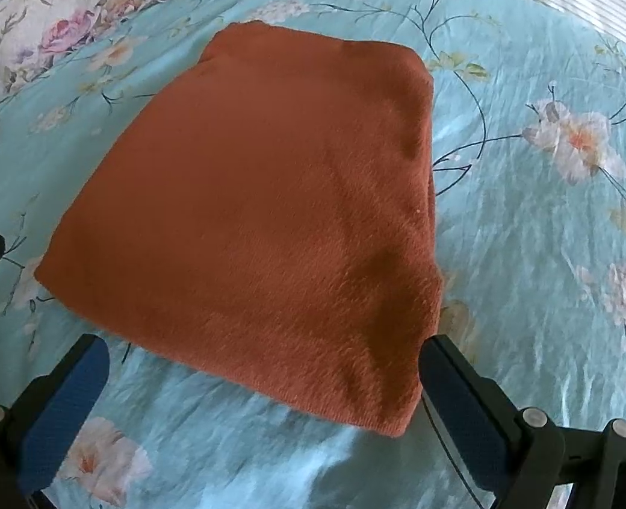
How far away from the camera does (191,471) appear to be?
0.503 ft

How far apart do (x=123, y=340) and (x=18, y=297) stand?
0.353ft

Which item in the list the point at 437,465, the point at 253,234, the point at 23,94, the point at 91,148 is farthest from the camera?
the point at 23,94

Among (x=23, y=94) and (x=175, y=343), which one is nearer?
(x=175, y=343)

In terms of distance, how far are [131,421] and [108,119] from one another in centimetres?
30.2

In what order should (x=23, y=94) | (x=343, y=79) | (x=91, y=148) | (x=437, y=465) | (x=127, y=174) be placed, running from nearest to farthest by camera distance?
(x=437, y=465), (x=127, y=174), (x=343, y=79), (x=91, y=148), (x=23, y=94)

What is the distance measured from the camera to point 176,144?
22.2cm

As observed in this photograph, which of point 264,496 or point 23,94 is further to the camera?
point 23,94

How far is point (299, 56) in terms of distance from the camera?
0.291m

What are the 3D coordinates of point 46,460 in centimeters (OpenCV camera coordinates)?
(-5.8, 4.9, 5.8)

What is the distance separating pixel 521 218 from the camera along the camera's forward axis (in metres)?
0.224

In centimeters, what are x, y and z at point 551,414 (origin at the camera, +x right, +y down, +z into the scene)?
(12.0, 7.9, 14.2)

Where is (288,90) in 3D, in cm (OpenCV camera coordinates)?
(-1.6, -12.3, 25.9)

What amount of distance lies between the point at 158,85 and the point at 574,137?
1.378ft

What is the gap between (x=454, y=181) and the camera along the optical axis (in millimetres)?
256

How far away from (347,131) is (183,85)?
0.144 m

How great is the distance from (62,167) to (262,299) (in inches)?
10.43

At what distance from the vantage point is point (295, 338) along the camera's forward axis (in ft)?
0.528

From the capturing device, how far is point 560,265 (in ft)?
0.636

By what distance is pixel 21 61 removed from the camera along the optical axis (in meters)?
0.391

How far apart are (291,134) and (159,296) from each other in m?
0.128

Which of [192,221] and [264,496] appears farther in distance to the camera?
[192,221]

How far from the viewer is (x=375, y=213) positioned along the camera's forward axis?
0.191m
